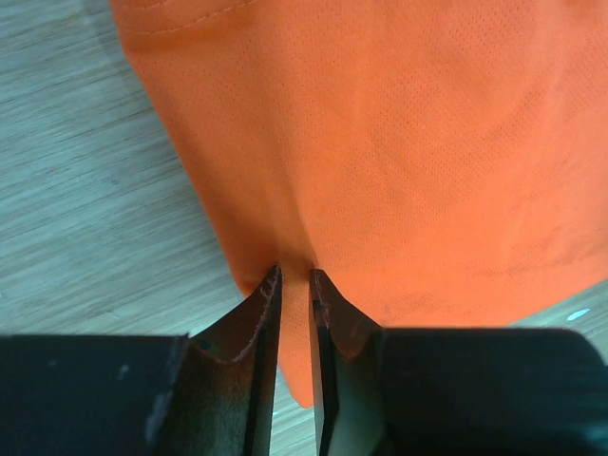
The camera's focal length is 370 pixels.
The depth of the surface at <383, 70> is 12 cm.
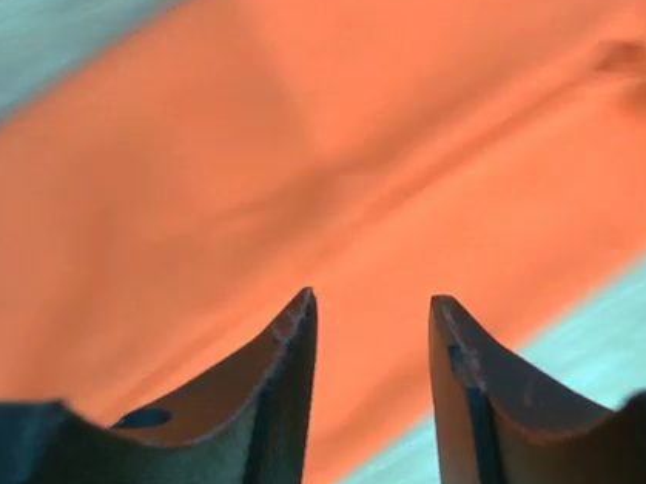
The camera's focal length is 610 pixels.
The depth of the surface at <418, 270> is 28 cm.
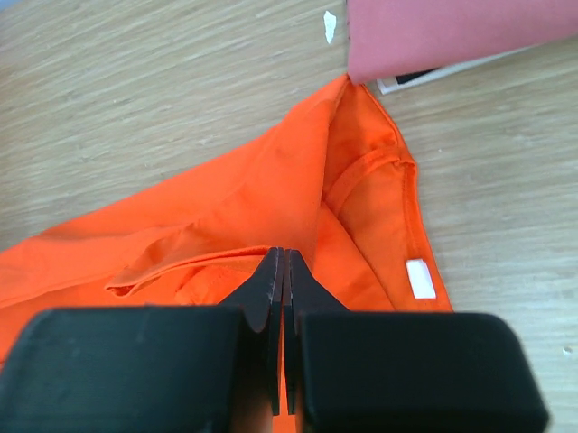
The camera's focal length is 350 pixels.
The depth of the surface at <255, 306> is 9 cm.
